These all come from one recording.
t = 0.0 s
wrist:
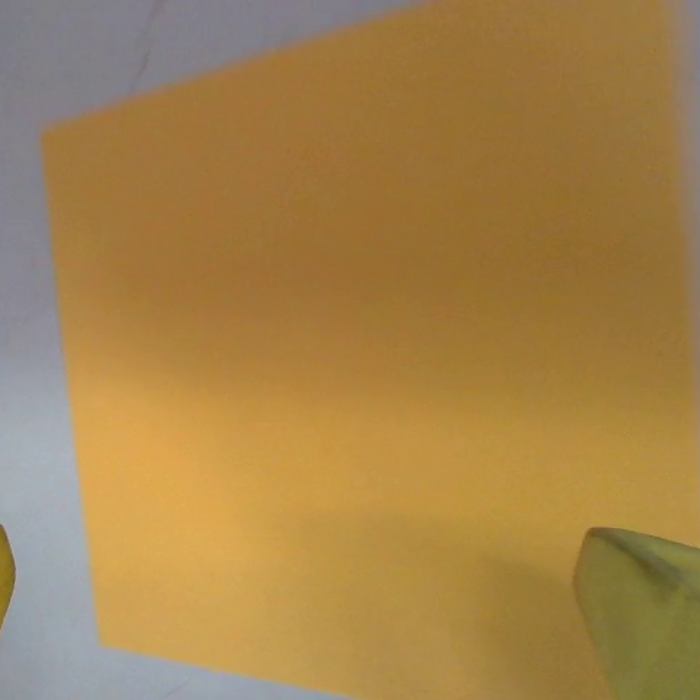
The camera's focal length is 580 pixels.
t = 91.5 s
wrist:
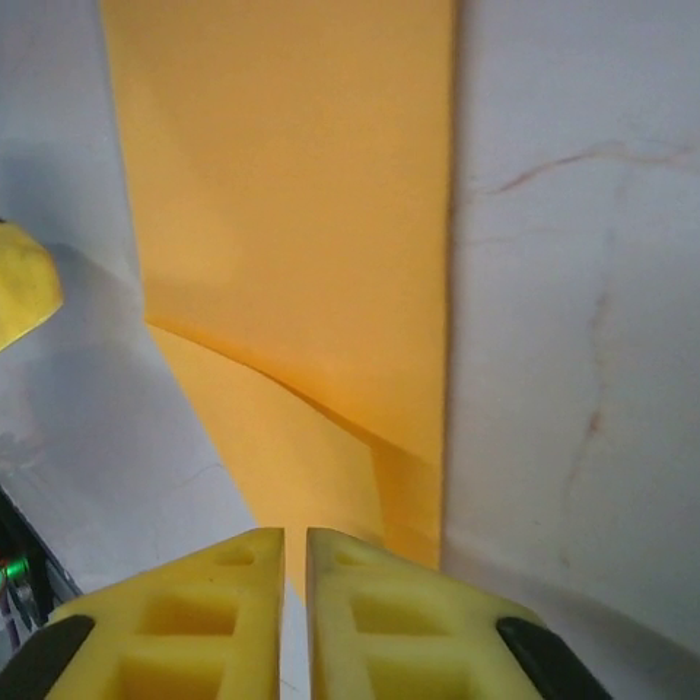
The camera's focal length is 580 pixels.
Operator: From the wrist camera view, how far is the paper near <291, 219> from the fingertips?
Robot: 6.1 centimetres.
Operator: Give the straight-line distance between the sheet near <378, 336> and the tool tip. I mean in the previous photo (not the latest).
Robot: 8.1 centimetres.
